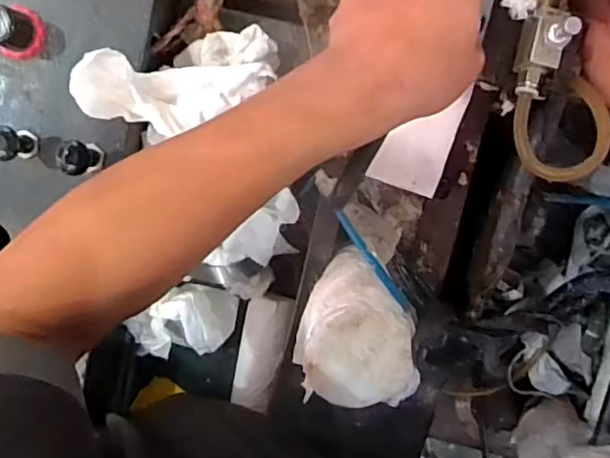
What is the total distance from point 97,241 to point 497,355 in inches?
18.54

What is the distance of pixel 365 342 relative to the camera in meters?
0.40

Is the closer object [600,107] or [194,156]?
[194,156]

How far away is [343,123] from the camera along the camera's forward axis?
299mm

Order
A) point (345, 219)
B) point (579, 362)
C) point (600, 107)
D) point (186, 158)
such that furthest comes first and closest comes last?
point (579, 362)
point (345, 219)
point (600, 107)
point (186, 158)

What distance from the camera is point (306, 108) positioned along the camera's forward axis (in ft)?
0.98

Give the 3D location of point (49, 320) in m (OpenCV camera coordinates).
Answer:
(-0.121, 0.044, 0.280)

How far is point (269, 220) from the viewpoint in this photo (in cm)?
47.3

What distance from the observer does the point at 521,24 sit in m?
0.39

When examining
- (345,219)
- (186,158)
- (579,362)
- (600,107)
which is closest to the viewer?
(186,158)

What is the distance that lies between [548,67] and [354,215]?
0.16 metres

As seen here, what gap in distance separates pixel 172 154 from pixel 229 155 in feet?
0.09

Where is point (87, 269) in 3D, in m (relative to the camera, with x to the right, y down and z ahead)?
(-0.104, 0.020, 0.284)

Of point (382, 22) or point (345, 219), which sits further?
point (345, 219)

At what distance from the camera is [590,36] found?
37.9 centimetres

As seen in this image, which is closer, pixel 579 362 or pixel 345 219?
pixel 345 219

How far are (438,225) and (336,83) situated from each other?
200 mm

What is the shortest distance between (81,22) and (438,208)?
302 millimetres

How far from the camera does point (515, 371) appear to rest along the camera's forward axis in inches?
25.76

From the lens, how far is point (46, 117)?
1.448ft

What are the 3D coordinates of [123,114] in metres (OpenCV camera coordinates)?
(-0.132, -0.083, 0.430)

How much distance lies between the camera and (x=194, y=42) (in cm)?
47.1

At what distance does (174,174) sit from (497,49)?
242 millimetres
